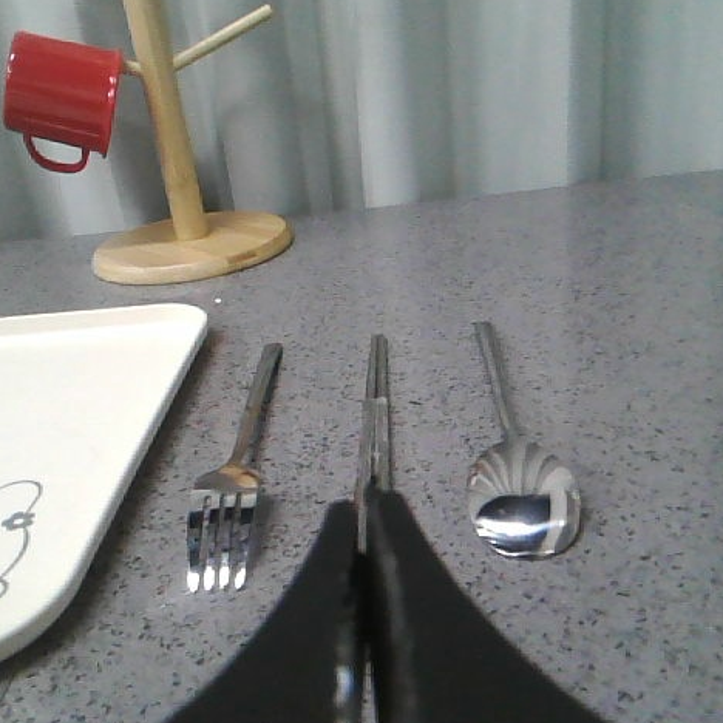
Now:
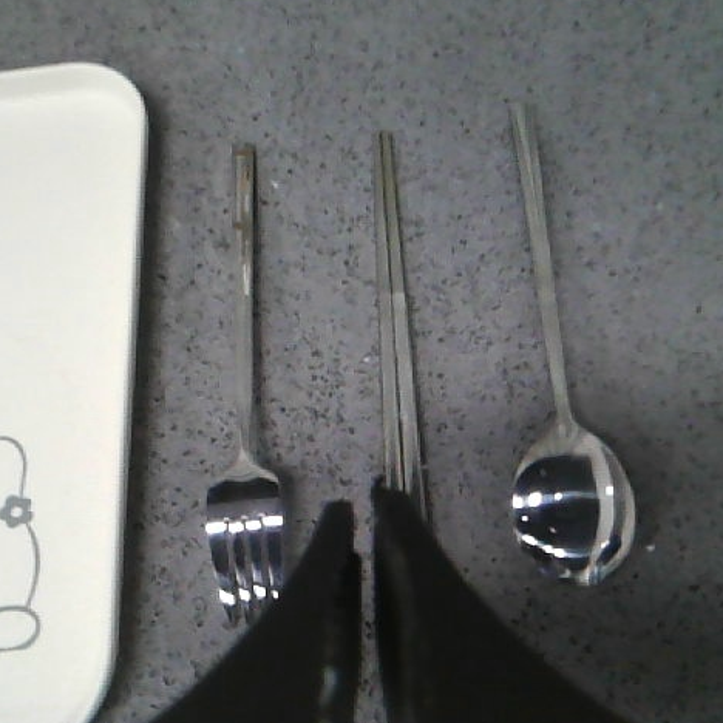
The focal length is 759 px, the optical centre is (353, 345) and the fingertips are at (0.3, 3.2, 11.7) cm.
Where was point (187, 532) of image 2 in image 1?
[168, 534]
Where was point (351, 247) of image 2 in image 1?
[347, 386]
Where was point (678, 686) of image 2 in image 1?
[638, 625]
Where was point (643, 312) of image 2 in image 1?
[582, 409]
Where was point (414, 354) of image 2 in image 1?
[391, 432]
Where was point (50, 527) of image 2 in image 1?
[44, 529]
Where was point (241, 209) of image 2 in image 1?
[265, 370]
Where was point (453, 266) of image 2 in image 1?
[427, 391]
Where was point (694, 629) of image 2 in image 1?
[648, 585]
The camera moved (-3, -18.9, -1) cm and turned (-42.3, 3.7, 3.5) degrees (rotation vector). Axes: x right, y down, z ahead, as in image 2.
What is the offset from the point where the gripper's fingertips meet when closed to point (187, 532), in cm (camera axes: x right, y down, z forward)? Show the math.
In image 1: (168, 534)
Lens distortion: small
Without the rotation = (168, 534) rotated by (42.3, -3.7, -3.5) degrees = (86, -51)
Parallax in y = -51 - 532 = -583 px
Pixels from centre = -51 - 345 = -396 px
Depth = (focal length · move down - pixels from centre · move ahead) / parallax = (759 · (-18.9) - (-396) · (-1)) / (-583) = (-14345.1 - 396) / (-583) = -14741.1 / (-583) = 25.3 cm
Right of the camera = (x - centre x) · depth / focal length = (187 - 353) · 25.3 / 759 = -5.5 cm
Down from the camera = (y - centre y) · depth / focal length = (532 - 345) · 25.3 / 759 = 6.2 cm
From the fingertips = (right, down, depth) - fingertips = (-5.5, 6.2, 25.3) - (0.3, 3.2, 11.7) = (-5.8, 3.0, 13.6) cm
Would the fingertips close on that exact spot? no
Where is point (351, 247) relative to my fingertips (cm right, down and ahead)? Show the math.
In image 1: (347, 386)
Lens distortion: small
Without the rotation = (347, 386) rotated by (42.3, -3.7, -3.5) degrees = (268, -273)
Parallax in y = -273 - 247 = -520 px
Pixels from centre = -273 - 345 = -618 px
Depth = (focal length · move down - pixels from centre · move ahead) / parallax = (759 · (-18.9) - (-618) · (-1)) / (-520) = (-14345.1 - 618) / (-520) = -14963.1 / (-520) = 28.8 cm
Right of the camera = (x - centre x) · depth / focal length = (351 - 353) · 28.8 / 759 = -0.1 cm
Down from the camera = (y - centre y) · depth / focal length = (247 - 345) · 28.8 / 759 = -3.7 cm
From the fingertips = (right, down, depth) - fingertips = (-0.1, -3.7, 28.8) - (0.3, 3.2, 11.7) = (-0.4, -6.9, 17.1) cm
Would the fingertips close on that exact spot? no
